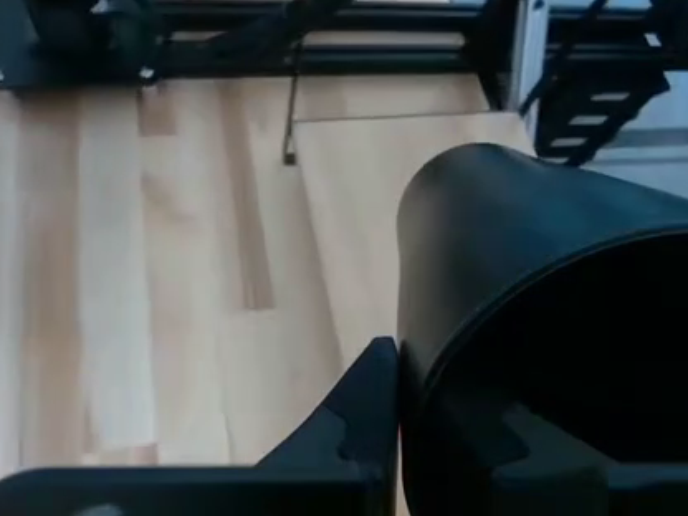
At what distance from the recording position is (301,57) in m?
0.474

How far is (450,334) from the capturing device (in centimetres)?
8.0

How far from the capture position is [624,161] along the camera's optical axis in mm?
1641

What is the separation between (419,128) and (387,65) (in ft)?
0.330

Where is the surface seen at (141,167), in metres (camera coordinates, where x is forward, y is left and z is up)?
(0.420, 0.158, 0.070)

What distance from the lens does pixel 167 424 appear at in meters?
0.344

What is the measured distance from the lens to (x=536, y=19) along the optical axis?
1.435ft

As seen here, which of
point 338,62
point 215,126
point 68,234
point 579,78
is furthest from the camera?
point 579,78

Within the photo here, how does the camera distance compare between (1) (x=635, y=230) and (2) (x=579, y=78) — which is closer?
(1) (x=635, y=230)

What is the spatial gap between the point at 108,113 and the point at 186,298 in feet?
0.574

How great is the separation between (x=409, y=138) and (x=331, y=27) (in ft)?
0.509

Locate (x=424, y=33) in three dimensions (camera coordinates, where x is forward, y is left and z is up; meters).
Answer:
(0.523, -0.078, 0.218)

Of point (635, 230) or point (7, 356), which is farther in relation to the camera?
point (7, 356)

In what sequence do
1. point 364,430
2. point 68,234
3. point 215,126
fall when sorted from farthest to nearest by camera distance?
point 215,126
point 68,234
point 364,430

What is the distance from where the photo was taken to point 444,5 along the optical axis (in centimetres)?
52.1

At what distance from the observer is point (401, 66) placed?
1.641ft

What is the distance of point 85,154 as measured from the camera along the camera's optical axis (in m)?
0.416

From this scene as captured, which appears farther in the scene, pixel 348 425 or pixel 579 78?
pixel 579 78

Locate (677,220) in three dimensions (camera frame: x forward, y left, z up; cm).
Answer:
(7.5, -4.8, 0.5)

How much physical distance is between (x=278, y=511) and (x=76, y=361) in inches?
14.26

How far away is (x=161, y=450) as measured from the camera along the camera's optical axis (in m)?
0.336

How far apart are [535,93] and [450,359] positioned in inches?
17.26

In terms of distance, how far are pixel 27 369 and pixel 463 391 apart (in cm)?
34.9
